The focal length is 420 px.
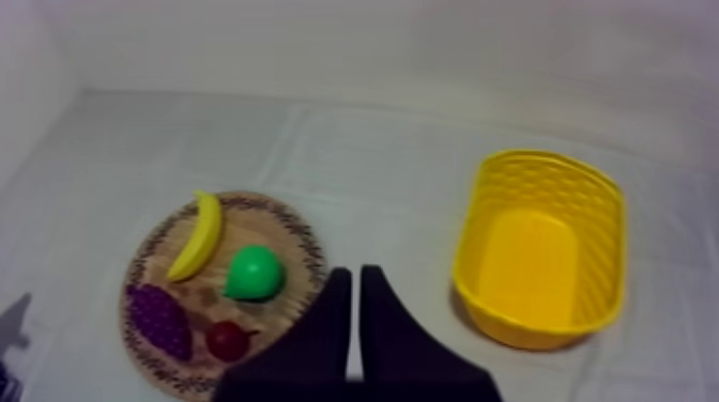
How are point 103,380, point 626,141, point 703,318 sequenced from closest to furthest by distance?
1. point 703,318
2. point 103,380
3. point 626,141

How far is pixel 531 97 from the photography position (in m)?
0.58

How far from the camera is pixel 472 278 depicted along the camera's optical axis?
1.567 ft

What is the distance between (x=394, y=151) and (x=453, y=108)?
0.12 m

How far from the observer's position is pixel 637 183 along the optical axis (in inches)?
21.39

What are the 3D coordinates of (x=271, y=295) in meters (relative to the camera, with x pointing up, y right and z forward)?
(-0.116, -0.124, 0.498)

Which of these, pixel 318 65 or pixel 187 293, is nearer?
pixel 187 293

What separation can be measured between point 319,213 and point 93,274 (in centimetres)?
38.2

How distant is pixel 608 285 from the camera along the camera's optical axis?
0.39 meters

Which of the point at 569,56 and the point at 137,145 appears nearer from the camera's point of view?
the point at 569,56

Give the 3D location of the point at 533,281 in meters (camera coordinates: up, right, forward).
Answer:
(-0.097, 0.198, 0.475)

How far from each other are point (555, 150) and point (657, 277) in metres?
0.25

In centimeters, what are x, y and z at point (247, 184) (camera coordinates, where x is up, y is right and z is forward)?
(2.8, -18.8, 61.4)

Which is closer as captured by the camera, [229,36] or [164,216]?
[164,216]

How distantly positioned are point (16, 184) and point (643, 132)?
1260 millimetres

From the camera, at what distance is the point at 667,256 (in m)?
0.47

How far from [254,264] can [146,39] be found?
56.1cm

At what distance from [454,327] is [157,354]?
1.217ft

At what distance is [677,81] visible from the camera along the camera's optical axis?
1.530 ft

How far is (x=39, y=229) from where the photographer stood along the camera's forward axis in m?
0.61

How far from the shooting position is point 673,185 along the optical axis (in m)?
0.53

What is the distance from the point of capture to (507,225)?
525 millimetres

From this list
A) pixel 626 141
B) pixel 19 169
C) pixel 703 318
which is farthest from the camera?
pixel 19 169
